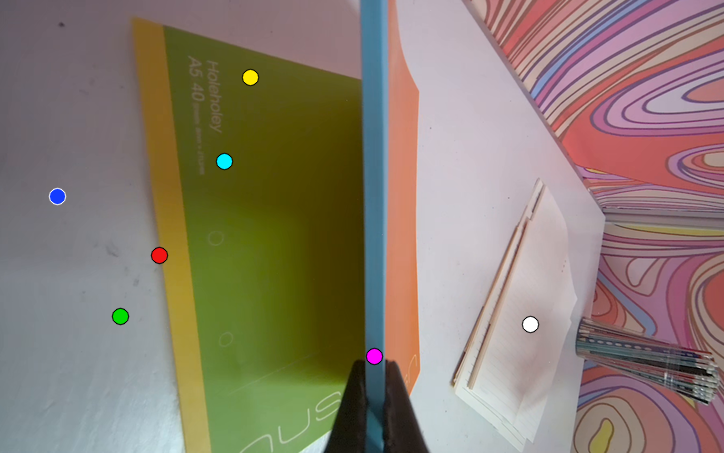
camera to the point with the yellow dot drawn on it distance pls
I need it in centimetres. 13.5
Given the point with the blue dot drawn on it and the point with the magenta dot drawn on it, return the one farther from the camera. point with the blue dot drawn on it
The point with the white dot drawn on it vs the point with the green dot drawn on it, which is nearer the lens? point with the green dot drawn on it
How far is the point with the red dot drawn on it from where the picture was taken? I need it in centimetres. 12.3
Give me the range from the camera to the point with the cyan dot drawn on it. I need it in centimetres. 13.1
